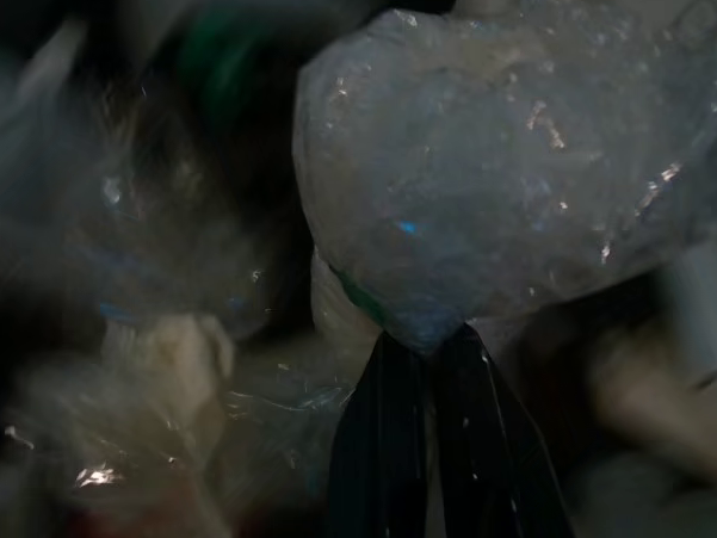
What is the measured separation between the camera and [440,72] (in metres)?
0.082

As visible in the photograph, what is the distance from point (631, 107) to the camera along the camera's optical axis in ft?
0.256

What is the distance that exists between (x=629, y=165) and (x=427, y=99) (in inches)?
1.32

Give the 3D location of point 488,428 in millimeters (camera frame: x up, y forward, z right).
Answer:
(-25, 75, 20)

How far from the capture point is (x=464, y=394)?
81 mm

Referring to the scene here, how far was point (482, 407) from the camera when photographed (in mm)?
78

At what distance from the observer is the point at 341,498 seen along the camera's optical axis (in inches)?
2.66

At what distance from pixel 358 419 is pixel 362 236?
28mm

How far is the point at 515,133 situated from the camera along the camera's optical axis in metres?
0.076

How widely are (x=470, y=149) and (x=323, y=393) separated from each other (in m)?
0.077

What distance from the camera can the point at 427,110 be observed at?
3.04 inches

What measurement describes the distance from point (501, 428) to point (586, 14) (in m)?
0.073

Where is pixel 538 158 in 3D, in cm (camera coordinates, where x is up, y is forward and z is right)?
(1.7, 7.5, 2.8)

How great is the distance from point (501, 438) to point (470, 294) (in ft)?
0.075

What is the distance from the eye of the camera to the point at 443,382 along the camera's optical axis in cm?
8.9

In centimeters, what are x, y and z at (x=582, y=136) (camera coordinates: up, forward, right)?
(2.1, 7.5, 3.5)

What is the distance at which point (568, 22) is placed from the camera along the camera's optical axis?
0.085 meters
